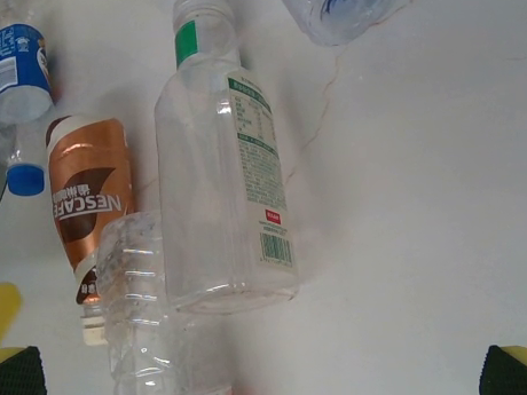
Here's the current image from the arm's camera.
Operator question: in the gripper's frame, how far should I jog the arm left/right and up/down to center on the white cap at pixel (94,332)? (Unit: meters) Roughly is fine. 0.12 meters left and 0.15 meters down
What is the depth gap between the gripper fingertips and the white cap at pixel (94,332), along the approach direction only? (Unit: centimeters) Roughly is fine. 18 centimeters
